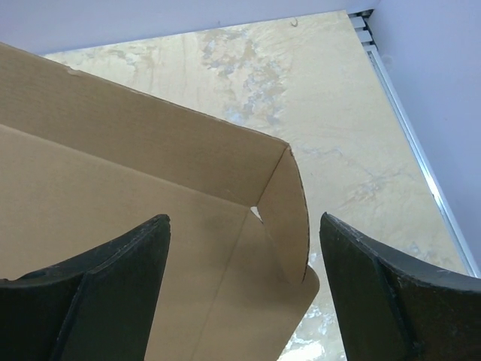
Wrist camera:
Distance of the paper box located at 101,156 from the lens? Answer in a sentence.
Relative to the camera, the paper box located at 101,156 sits at a depth of 171 mm.

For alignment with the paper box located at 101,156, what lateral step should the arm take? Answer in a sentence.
In the left-right direction, the paper box located at 101,156 is displaced from the claw by 83 mm to the left.

